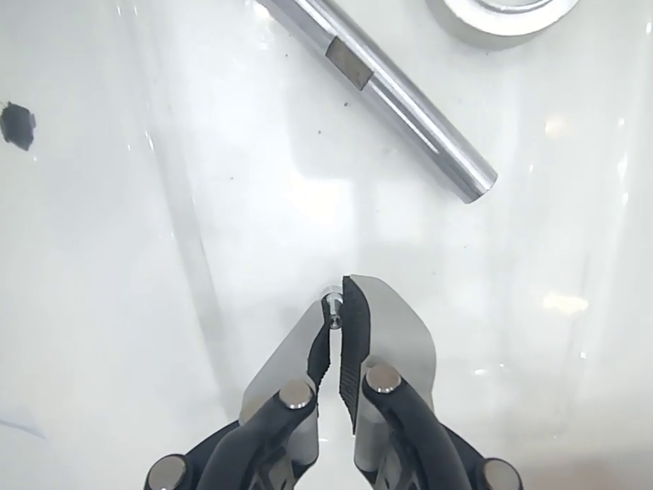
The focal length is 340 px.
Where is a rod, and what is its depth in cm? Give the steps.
Location: (391, 100)
Edge pixels: (322, 54), (354, 21)
Size in pixels = sqrt((354 - 322)^2 + (54 - 21)^2) = 46 px
Real size: about 1.5 cm
Distance from the camera = focal length * real size / size in pixels = 340 * 1.5 / 46 = 11.1 cm
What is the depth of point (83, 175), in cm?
13.9
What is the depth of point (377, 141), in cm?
12.6
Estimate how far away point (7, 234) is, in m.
0.152
